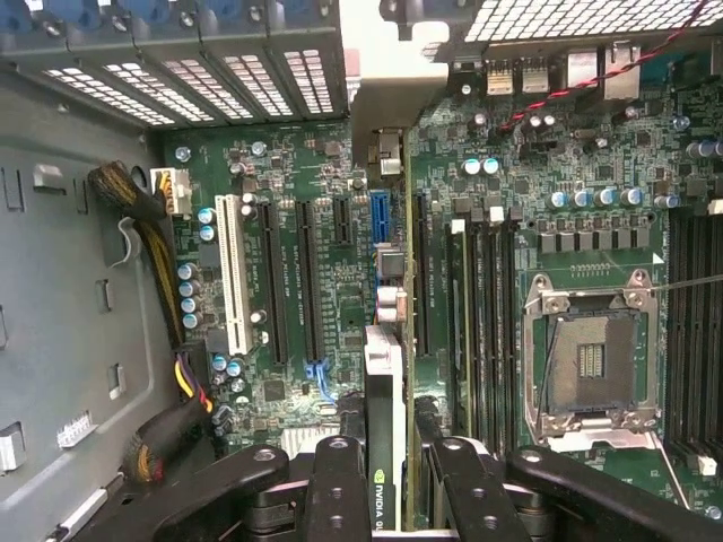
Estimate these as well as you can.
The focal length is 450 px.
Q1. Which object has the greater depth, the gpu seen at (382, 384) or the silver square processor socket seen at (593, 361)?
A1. silver square processor socket

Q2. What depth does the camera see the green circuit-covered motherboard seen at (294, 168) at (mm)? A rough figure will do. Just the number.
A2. 243

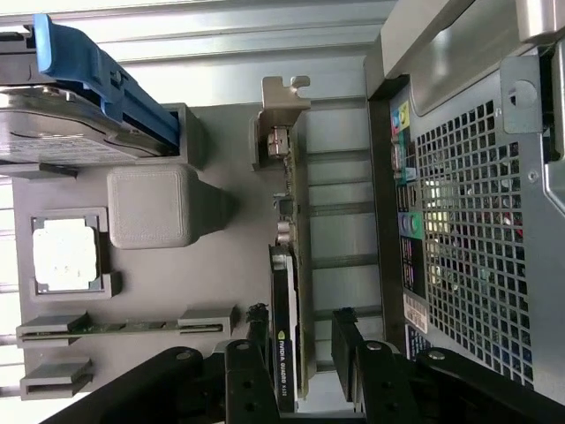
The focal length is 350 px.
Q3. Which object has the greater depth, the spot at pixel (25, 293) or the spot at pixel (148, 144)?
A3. spot at pixel (25, 293)

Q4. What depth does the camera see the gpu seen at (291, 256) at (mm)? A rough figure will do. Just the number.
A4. 184

